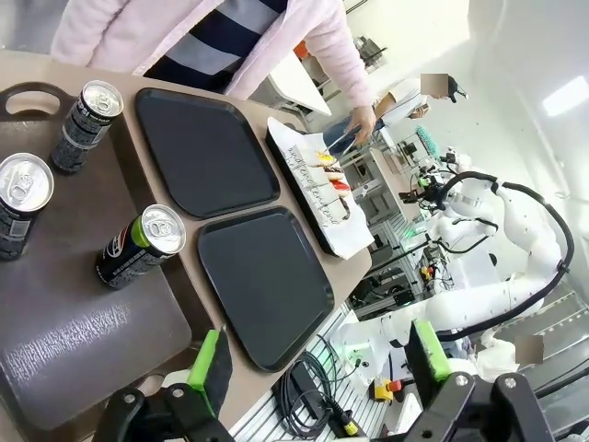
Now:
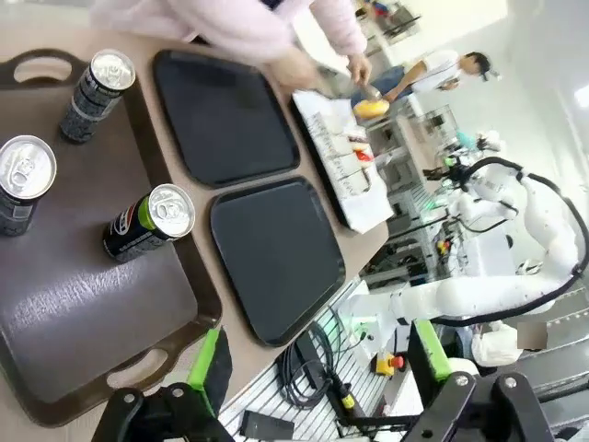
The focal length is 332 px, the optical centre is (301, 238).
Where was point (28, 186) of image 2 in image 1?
[27, 200]
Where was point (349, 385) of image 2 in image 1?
[350, 412]
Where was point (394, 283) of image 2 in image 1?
[382, 313]
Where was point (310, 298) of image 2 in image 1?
[302, 324]
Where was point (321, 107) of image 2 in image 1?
[296, 141]
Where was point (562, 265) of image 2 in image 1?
[546, 263]
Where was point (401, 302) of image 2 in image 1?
[392, 324]
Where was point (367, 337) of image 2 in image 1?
[362, 364]
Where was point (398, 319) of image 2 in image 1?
[391, 342]
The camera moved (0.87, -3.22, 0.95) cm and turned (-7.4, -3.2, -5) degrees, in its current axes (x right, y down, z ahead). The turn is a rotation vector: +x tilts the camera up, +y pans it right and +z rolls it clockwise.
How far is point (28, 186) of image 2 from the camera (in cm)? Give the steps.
Same point in image 1: (27, 200)
Lens distortion: too large to triangulate
Depth ≈ 18.2 cm
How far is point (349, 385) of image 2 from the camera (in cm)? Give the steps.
Same point in image 1: (350, 412)
Lens distortion: too large to triangulate
Depth ≈ 87.5 cm
